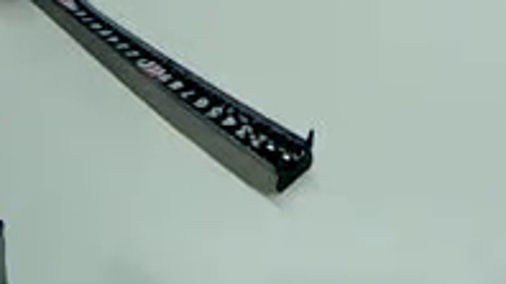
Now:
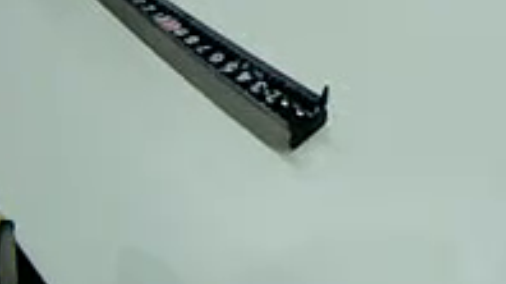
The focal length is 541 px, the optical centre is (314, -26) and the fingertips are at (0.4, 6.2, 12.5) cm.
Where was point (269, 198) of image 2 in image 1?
[257, 239]
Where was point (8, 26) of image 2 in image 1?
out of view
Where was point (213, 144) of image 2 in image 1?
[199, 187]
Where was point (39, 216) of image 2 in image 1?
[25, 254]
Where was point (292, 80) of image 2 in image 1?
[277, 125]
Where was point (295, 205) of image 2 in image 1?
[283, 246]
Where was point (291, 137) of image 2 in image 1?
[277, 180]
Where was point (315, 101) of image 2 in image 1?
[301, 144]
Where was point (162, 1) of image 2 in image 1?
[145, 46]
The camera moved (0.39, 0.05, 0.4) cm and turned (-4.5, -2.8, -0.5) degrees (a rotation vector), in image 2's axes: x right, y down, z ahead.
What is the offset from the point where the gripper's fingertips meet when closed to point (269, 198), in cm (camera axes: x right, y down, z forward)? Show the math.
In image 1: (257, 239)
Lens distortion: too large to triangulate
Depth by eye ≈ 21.4 cm
Right of the camera ≈ -1.9 cm
Down from the camera ≈ 9.5 cm
From the fingertips = (right, down, depth) - fingertips = (-1.9, 9.5, 21.4) - (0.4, 6.2, 12.5) = (-2.3, 3.3, 8.9) cm
If I closed now, would that point be between the fingertips? no
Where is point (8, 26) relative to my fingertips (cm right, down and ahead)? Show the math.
In image 1: out of view, so can't triangulate
Depth by eye ≈ 29.3 cm
Right of the camera ≈ -18.8 cm
Down from the camera ≈ 3.2 cm
From the fingertips = (right, down, depth) - fingertips = (-18.8, 3.2, 29.3) - (0.4, 6.2, 12.5) = (-19.2, -3.0, 16.8) cm
If I closed now, would that point be between the fingertips? no
